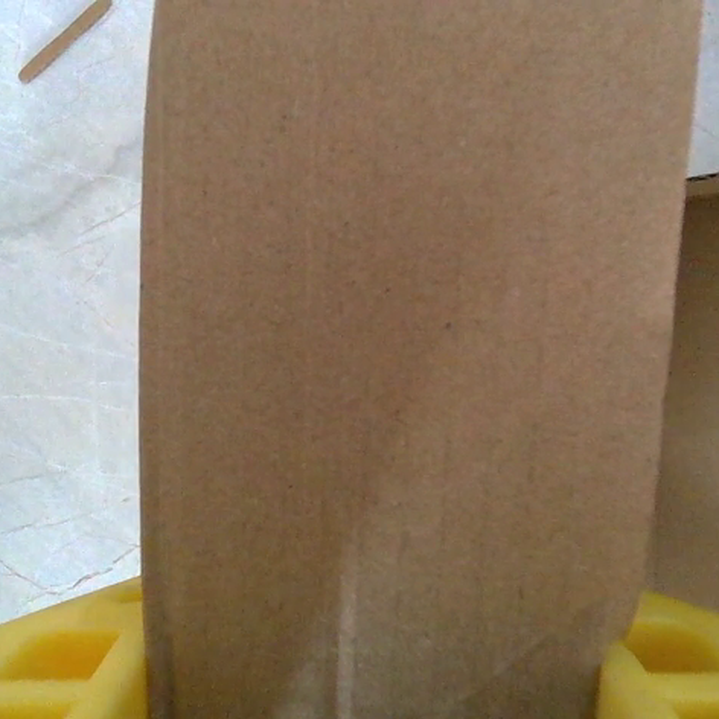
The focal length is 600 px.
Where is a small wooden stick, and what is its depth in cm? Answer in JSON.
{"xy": [46, 57], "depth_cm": 19.5}
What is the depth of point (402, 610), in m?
0.060
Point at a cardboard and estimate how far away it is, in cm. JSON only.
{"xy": [412, 204], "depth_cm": 5.6}
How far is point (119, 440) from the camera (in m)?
0.209
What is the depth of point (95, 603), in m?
0.075
